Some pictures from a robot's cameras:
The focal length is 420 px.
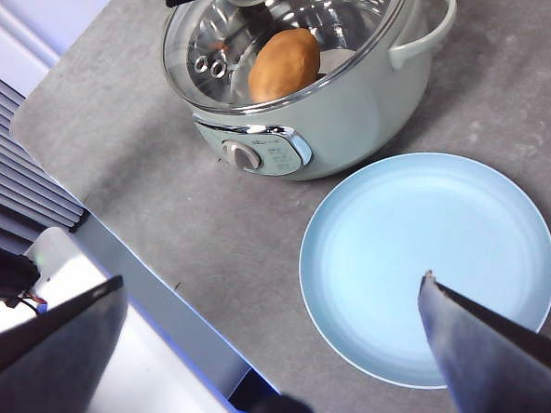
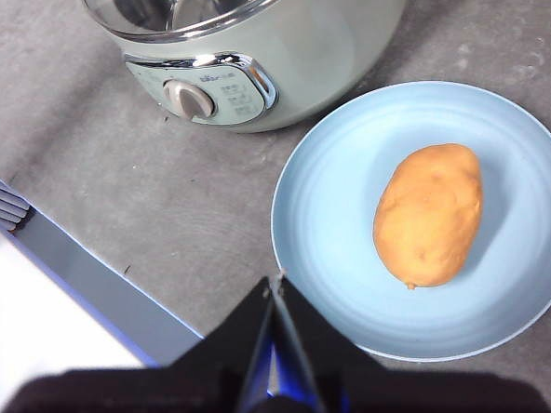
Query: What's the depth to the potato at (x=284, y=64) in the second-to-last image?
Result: 15.5 inches
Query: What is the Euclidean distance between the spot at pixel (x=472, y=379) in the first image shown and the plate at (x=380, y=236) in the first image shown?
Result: 11.3 inches
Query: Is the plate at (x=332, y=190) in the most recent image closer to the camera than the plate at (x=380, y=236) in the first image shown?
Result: Yep
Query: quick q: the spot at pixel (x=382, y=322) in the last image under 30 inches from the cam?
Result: Yep
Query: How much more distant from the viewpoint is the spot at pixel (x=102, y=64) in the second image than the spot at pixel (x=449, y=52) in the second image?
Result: 6.4 inches
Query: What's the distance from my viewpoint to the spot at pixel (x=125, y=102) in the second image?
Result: 18.5 inches
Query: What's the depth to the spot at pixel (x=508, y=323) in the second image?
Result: 10.0 inches
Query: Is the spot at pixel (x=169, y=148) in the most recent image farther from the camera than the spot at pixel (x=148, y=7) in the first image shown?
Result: Nope
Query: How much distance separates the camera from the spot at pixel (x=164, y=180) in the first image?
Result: 21.2 inches
